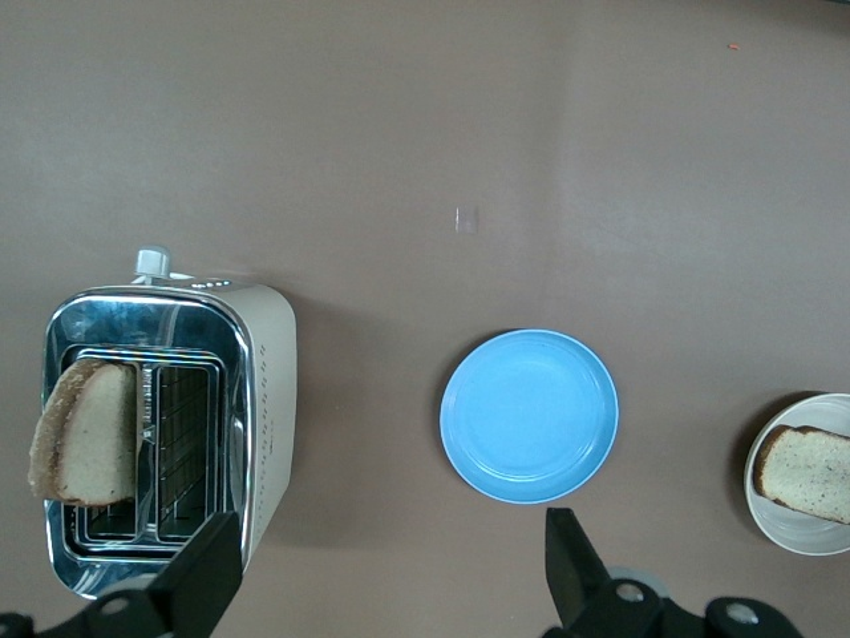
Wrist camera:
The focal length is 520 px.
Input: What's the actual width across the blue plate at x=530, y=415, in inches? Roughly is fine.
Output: Maybe 8 inches.
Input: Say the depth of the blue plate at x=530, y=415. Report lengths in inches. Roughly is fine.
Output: About 23 inches.
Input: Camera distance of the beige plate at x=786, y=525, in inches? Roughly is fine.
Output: Somewhere near 24 inches.
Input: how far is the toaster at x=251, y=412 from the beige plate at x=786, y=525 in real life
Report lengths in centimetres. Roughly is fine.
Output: It's about 63 centimetres.
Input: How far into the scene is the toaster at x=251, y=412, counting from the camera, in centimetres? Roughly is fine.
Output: Around 39 centimetres.
